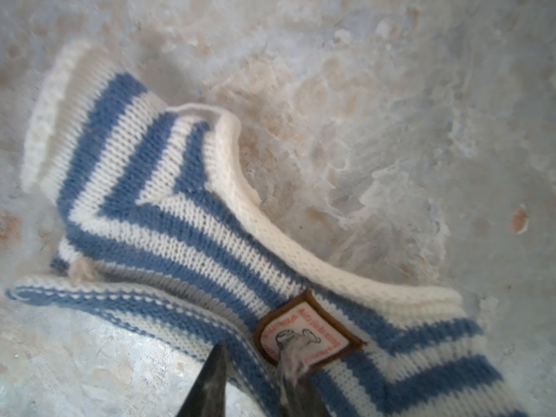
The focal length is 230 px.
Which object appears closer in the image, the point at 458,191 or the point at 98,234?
the point at 98,234

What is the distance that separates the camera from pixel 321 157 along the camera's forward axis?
102mm

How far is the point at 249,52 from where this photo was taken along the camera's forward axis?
0.10 meters

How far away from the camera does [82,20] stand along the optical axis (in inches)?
3.48

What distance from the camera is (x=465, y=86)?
0.11 meters

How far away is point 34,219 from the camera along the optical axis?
0.289 feet

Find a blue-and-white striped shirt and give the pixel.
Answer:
[161, 216]

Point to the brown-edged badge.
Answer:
(305, 339)

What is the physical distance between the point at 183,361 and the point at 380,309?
0.09 meters

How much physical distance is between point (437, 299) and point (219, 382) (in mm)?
77

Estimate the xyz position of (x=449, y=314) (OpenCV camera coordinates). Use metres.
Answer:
(0.058, 0.034, 0.087)

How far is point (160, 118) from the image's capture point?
75 millimetres

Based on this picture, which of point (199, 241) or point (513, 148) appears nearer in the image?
point (199, 241)

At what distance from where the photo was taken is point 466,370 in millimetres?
82

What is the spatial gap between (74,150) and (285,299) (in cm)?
8.3

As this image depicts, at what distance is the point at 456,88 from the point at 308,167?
65 mm

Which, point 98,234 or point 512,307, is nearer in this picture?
point 98,234

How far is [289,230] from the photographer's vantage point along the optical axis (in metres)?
0.10

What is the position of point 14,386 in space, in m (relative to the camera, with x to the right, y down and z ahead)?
(-0.123, 0.077, 0.089)
